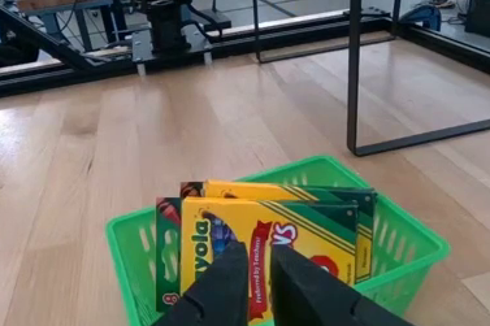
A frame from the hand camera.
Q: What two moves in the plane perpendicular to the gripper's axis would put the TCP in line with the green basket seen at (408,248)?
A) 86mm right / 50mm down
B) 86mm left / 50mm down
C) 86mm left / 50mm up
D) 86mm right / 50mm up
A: A
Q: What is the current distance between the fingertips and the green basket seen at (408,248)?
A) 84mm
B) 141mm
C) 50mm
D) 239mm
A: B
